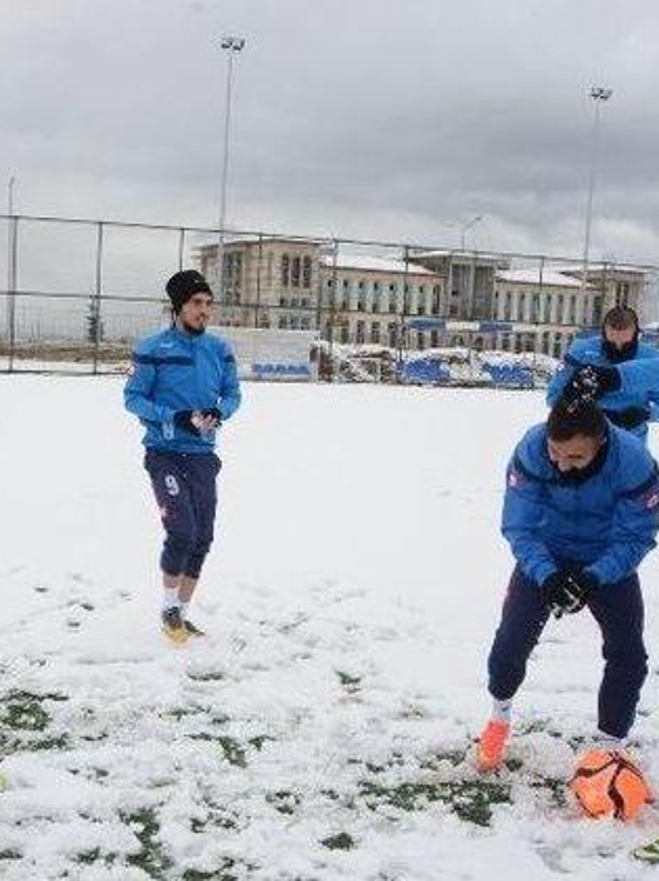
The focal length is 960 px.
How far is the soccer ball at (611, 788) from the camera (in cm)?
352.7
